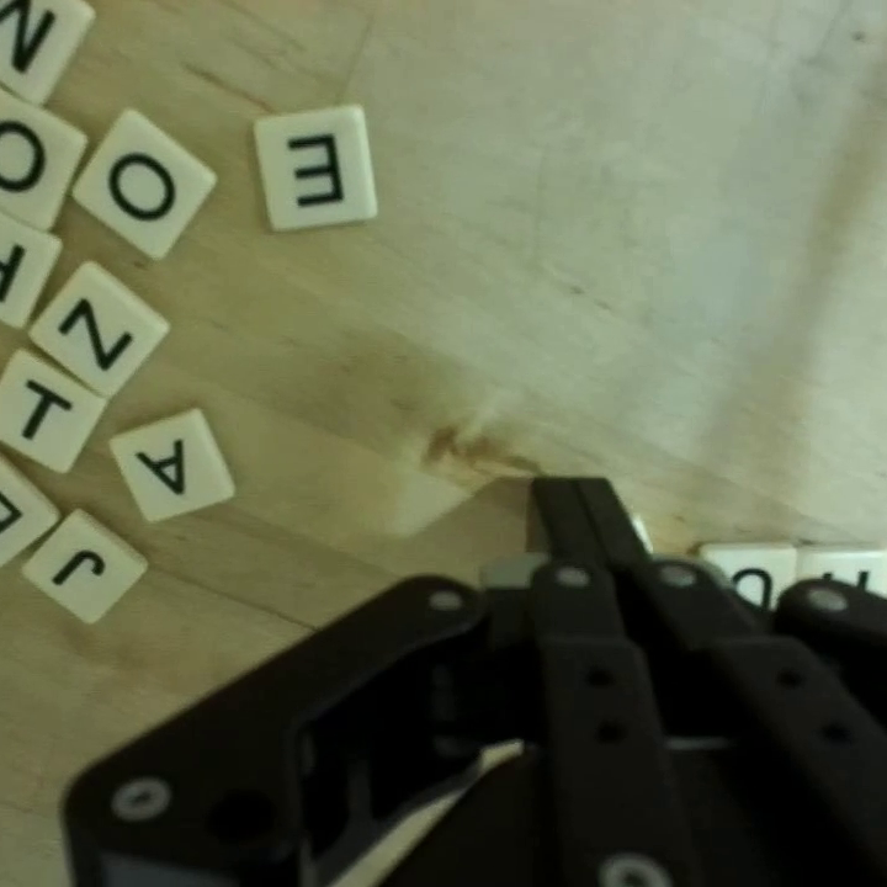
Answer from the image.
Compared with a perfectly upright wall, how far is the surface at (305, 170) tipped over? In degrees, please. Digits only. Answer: 90
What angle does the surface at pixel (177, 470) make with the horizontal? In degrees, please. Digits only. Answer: 1
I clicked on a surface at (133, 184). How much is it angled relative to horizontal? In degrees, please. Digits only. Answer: 1
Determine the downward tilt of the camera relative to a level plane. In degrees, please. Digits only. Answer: 69
